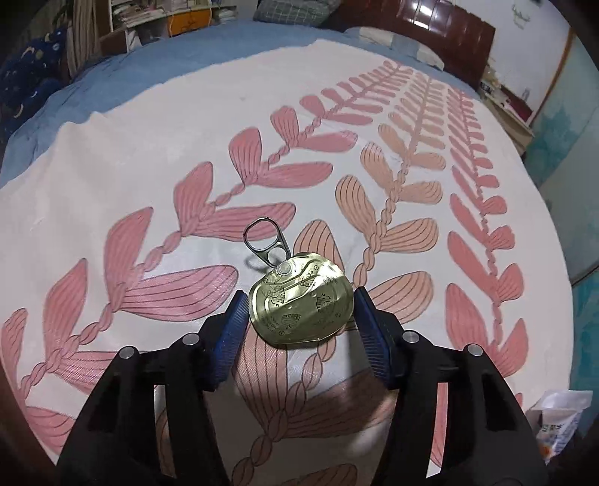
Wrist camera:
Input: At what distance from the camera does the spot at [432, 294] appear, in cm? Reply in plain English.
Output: I'd estimate 13.4 cm.
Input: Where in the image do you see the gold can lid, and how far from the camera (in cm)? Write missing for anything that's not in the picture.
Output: [301, 301], 11.3 cm
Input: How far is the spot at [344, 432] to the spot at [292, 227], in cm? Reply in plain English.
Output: Straight line: 13.2 cm.
